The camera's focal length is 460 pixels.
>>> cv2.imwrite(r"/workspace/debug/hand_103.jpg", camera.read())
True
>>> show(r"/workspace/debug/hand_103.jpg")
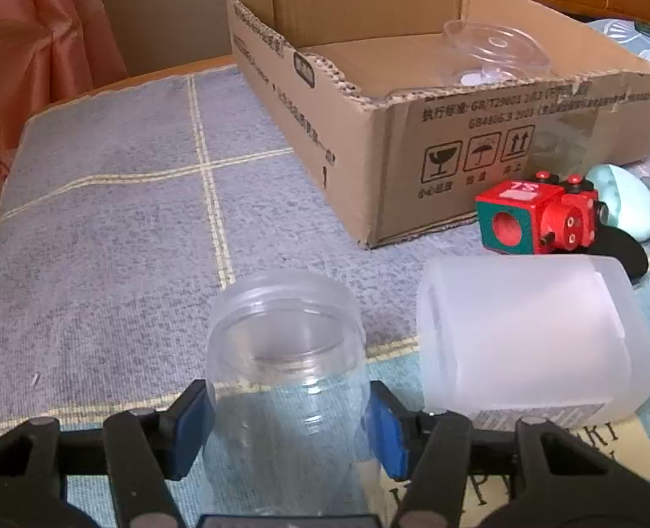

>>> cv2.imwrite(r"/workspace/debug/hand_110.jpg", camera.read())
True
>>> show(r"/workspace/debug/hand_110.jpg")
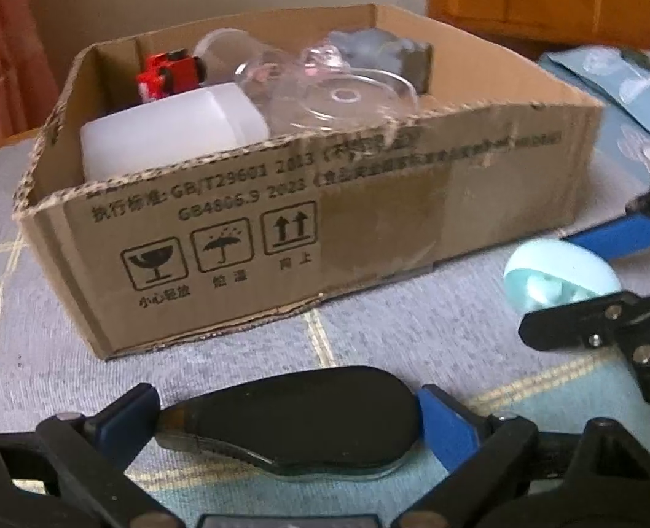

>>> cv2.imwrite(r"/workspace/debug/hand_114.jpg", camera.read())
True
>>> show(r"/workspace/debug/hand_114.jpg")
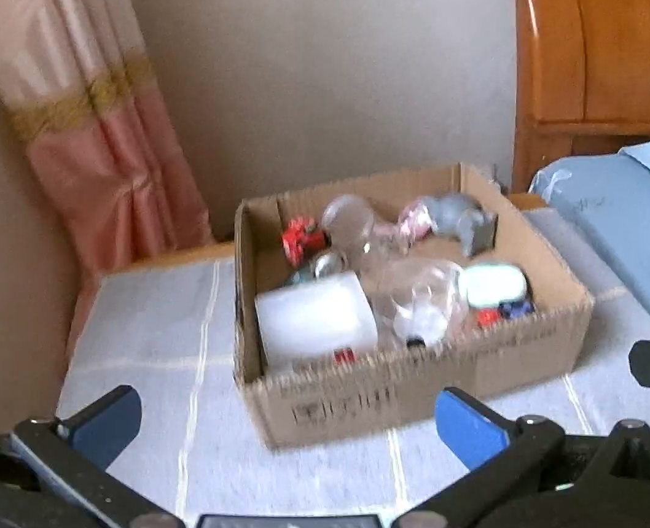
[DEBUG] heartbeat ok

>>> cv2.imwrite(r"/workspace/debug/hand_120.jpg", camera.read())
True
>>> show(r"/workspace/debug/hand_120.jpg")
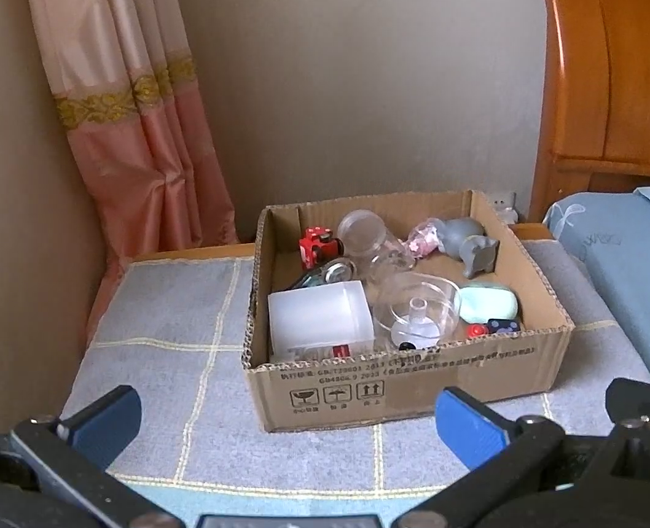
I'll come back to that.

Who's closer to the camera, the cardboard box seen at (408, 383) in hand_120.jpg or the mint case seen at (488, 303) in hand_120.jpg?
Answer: The cardboard box
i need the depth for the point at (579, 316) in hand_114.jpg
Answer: 11.1 in
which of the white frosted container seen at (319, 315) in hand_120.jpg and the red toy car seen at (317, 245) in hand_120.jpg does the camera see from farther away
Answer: The red toy car
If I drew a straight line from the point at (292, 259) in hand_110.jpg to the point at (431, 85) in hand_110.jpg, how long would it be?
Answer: 8.9 in
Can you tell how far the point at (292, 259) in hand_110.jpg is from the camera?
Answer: 6.7 in
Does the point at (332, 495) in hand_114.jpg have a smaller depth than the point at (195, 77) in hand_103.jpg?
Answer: Yes
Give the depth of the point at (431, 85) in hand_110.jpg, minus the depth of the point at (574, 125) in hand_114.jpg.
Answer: -17.5 in
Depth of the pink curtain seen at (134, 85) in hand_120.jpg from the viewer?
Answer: 23.9 in
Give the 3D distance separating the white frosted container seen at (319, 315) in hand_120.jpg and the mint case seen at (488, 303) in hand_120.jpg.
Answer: 6.1 in
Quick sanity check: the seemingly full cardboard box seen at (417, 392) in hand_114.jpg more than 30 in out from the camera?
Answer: No
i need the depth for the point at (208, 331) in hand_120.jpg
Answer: 17.6 in
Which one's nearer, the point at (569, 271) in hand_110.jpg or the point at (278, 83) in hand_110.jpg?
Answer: The point at (569, 271) in hand_110.jpg
